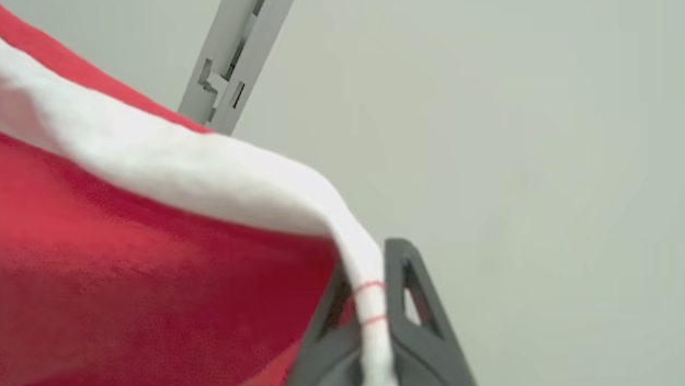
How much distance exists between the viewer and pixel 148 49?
727 mm

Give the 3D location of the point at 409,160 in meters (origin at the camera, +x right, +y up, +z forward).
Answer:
(0.088, 0.042, 0.710)

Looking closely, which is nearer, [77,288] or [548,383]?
[77,288]

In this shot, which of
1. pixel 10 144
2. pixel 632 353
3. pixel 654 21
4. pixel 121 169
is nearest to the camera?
pixel 121 169

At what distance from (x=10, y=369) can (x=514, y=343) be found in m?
0.718

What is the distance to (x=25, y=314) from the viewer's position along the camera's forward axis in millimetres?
154

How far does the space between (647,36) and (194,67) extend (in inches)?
22.19

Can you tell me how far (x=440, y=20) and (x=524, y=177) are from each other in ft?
0.740

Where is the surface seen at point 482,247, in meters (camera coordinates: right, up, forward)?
(0.192, -0.075, 0.732)

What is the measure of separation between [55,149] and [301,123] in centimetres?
56.4

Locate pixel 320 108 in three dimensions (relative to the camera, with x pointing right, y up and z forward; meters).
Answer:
(-0.028, 0.109, 0.706)

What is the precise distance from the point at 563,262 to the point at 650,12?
0.327 m

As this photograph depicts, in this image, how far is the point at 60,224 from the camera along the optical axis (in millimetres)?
150

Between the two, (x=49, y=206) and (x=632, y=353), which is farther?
(x=632, y=353)

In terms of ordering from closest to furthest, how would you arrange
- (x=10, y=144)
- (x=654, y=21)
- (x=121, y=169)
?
(x=121, y=169)
(x=10, y=144)
(x=654, y=21)

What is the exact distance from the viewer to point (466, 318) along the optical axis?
0.765 metres

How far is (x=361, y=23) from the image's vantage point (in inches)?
26.33

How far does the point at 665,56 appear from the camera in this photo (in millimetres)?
635

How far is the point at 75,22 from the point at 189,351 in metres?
0.708

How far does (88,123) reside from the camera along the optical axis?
150 millimetres

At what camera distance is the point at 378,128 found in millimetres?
703

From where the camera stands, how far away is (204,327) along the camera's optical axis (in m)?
0.147
